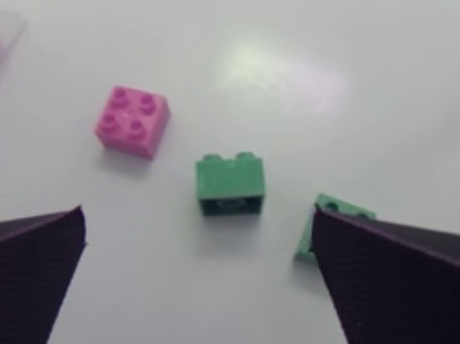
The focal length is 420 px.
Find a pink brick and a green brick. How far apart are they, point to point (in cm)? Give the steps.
Pink brick: at (131, 125), depth: about 21.8 cm
Green brick: at (228, 176), depth: about 18.9 cm
Difference in the image plane: about 5.4 cm
Depth difference = 21.8 - 18.9 = 2.9 cm
Distance = sqrt(difference in the image plane^2 + depth difference^2) = sqrt(5.4^2 + 2.9^2) = 6.1 cm
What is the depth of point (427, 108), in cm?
23.1
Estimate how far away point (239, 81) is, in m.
0.252
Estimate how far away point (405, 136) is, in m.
0.224
